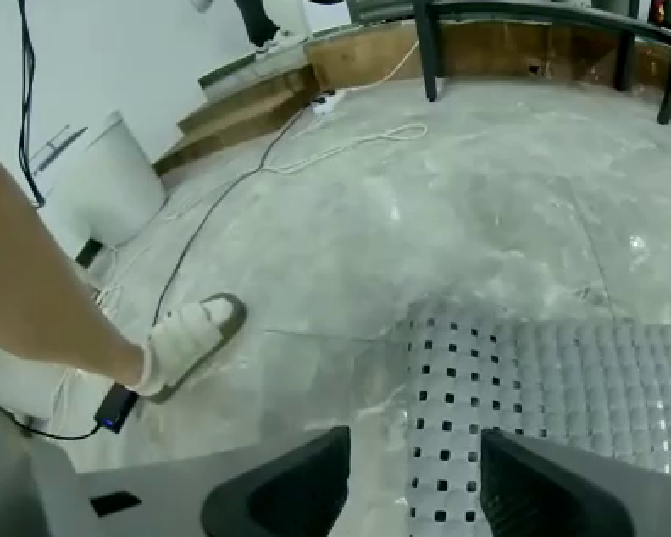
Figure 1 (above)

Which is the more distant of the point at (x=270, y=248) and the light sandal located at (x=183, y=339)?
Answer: The point at (x=270, y=248)
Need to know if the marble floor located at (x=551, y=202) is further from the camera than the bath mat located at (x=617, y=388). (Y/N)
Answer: Y
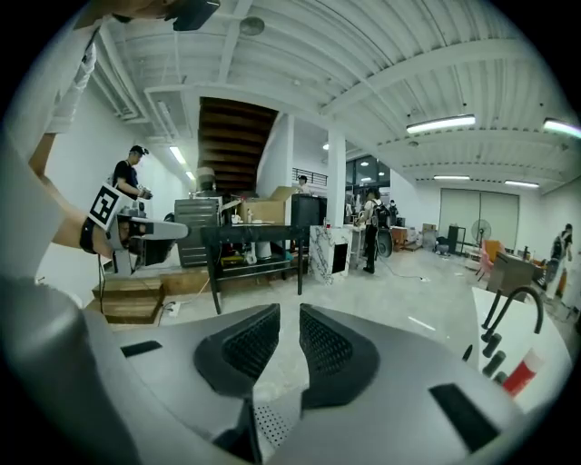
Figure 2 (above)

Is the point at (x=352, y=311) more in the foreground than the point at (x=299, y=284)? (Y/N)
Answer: Y
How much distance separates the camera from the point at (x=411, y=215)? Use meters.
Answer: ~4.982 metres
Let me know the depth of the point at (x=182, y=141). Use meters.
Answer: ~2.236 metres
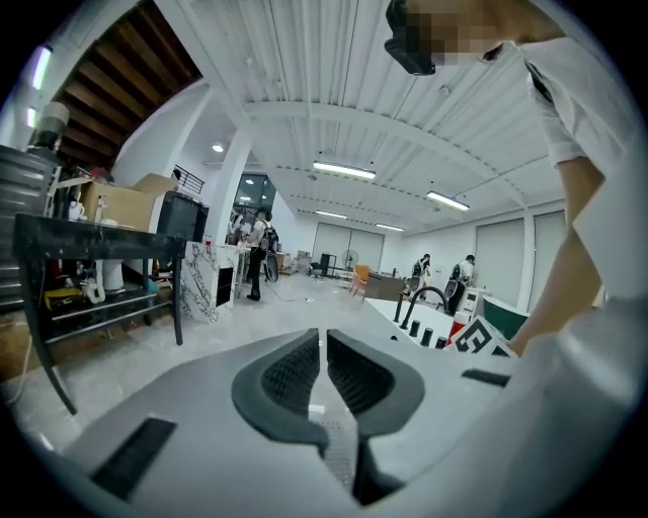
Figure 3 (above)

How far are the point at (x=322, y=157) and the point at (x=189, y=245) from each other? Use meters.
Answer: ~2.947 metres
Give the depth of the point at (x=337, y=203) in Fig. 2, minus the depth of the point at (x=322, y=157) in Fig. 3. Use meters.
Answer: -0.561 metres
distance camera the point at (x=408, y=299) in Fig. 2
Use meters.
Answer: ~1.478 metres
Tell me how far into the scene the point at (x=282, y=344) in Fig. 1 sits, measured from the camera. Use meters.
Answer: ~0.402 metres
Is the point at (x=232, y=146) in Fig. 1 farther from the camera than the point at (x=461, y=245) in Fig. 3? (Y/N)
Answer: N
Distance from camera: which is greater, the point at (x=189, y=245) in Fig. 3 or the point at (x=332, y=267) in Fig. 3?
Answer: The point at (x=332, y=267) in Fig. 3
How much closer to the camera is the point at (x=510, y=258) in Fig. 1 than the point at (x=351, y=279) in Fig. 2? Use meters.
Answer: 1.836 metres
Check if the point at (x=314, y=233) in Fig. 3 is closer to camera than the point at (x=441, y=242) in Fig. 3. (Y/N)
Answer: N
